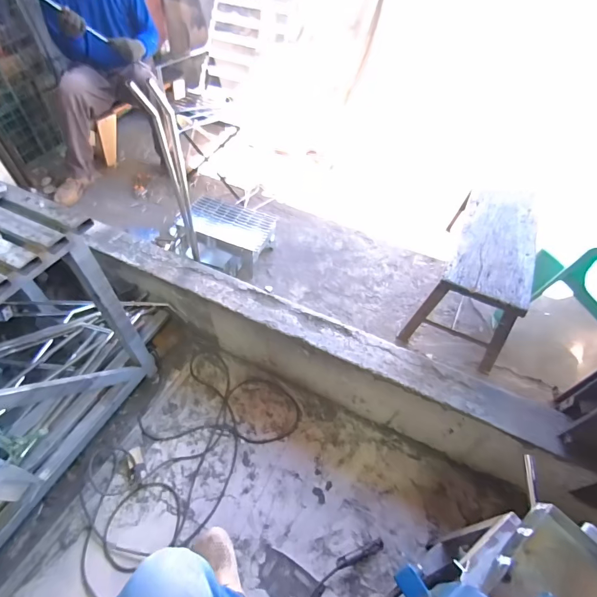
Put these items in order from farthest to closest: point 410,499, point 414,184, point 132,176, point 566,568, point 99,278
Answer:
point 414,184, point 132,176, point 410,499, point 99,278, point 566,568

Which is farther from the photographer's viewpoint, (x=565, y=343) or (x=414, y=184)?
(x=414, y=184)

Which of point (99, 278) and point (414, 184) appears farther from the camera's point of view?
point (414, 184)

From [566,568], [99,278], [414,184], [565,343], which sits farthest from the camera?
[414,184]

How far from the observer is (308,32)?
1.88m

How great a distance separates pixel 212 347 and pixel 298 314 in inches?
20.17

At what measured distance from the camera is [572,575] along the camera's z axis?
0.69 m

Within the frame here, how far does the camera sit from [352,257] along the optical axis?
166.7cm

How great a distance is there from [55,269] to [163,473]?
1.05 m

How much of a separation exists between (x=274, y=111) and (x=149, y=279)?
3.980 ft

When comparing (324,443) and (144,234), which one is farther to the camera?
(144,234)

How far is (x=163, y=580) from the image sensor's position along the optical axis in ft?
1.42

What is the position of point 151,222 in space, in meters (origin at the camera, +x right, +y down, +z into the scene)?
(-0.727, -0.376, 1.783)

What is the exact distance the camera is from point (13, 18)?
163.0 cm

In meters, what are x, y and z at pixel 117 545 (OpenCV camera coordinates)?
(-0.597, 0.814, 1.184)

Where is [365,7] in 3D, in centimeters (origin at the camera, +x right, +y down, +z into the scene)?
(31.2, -135.2, 167.3)

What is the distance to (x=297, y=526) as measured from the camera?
122.8 centimetres

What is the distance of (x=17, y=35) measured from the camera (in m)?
1.68

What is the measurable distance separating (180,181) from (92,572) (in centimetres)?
131.2

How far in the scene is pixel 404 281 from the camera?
161.7cm

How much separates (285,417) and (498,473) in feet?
2.60

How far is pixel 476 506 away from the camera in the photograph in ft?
4.12

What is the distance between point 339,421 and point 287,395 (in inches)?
9.35
